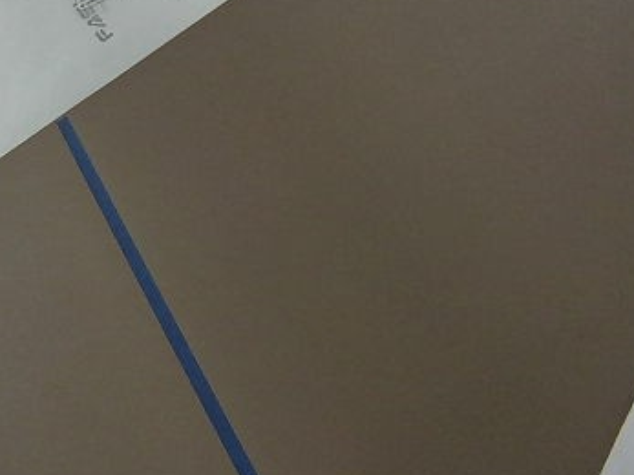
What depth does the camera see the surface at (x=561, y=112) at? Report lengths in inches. The depth is 21.2 in.
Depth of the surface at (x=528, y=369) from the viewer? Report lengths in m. The camera is 0.501 m from the surface at (x=528, y=369).
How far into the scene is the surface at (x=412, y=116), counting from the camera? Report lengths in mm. I'd estimate 558 mm.
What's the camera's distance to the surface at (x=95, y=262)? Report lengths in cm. Somewhere near 57.7 cm.
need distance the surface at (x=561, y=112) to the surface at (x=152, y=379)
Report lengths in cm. They're about 30.6 cm apart.
